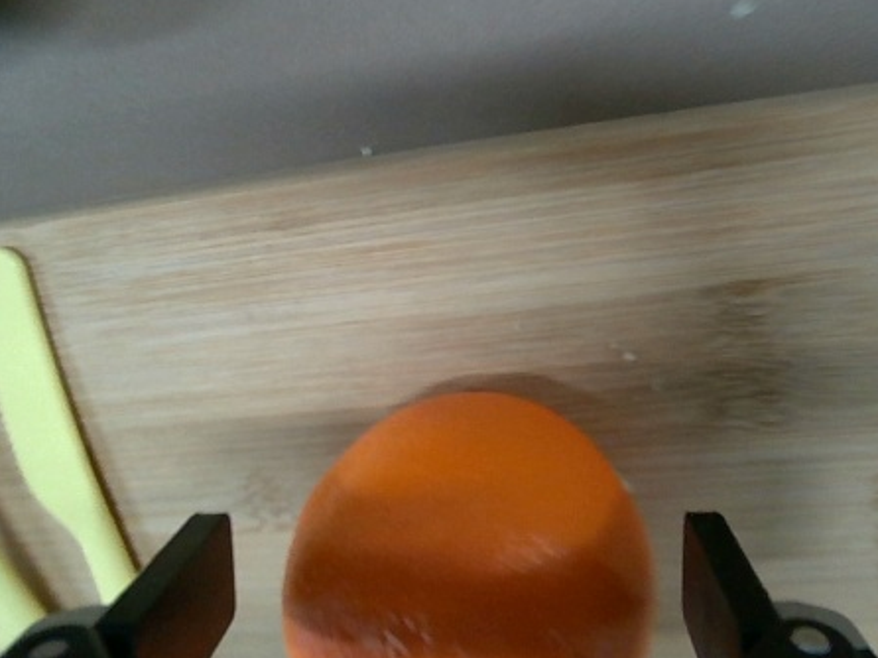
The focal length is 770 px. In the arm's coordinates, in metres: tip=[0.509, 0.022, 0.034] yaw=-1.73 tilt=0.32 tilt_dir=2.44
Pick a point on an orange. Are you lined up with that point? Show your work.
Orange: pixel (461, 550)
Where the gripper would land: (460, 529)
Offset right in the picture ≈ 0.006 m
Offset up in the picture ≈ 0.017 m, ignoring height (the point only appears below the landing spot because of the viewpoint)
Picture right, in the arm's axes = (cos(yaw), sin(yaw)) = (cos(-1.73), sin(-1.73)) = (-0.159, -0.987)
Picture up, in the arm's axes = (-sin(yaw), cos(yaw)) = (0.987, -0.159)
Move = offset right × picture right + offset up × picture up = 0.006 × (-0.159, -0.987) + 0.017 × (0.987, -0.159) = (0.016, -0.009) m
Target = tip + move = (0.509, 0.022) + (0.016, -0.009) = (0.525, 0.013) m
Length of the move = √(0.016² + (-0.009)²) = 0.018 m
Lined up (within 0.02 m)? 0.018 < 0.02, so yes
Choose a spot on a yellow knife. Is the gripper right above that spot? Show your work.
Yellow knife: pixel (50, 430)
Where the gripper would land: (460, 529)
Offset right in the picture ≈ -0.114 m
Offset up in the picture ≈ 0.003 m
Picture right, in the arm's axes = (cos(yaw), sin(yaw)) = (cos(-1.73), sin(-1.73)) = (-0.159, -0.987)
Picture up, in the arm's axes = (-sin(yaw), cos(yaw)) = (0.987, -0.159)
Move = offset right × picture right + offset up × picture up = -0.114 × (-0.159, -0.987) + 0.003 × (0.987, -0.159) = (0.021, 0.112) m
Target = tip + move = (0.509, 0.022) + (0.021, 0.112) = (0.530, 0.134) m
Length of the move = √(0.021² + 0.112²) = 0.114 m
Lined up (within 0.02 m)? 0.114 ≥ 0.02, so no
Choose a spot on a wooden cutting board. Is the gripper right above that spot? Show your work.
Wooden cutting board: pixel (658, 272)
Where the gripper would land: (460, 529)
Offset right in the picture ≈ 0.039 m
Offset up in the picture ≈ 0.051 m
Picture right, in the arm's axes = (cos(yaw), sin(yaw)) = (cos(-1.73), sin(-1.73)) = (-0.159, -0.987)
Picture up, in the arm's axes = (-sin(yaw), cos(yaw)) = (0.987, -0.159)
Move = offset right × picture right + offset up × picture up = 0.039 × (-0.159, -0.987) + 0.051 × (0.987, -0.159) = (0.044, -0.047) m
Target = tip + move = (0.509, 0.022) + (0.044, -0.047) = (0.553, -0.025) m
Length of the move = √(0.044² + (-0.047)²) = 0.064 m
Lined up (within 0.02 m)? 0.064 ≥ 0.02, so no
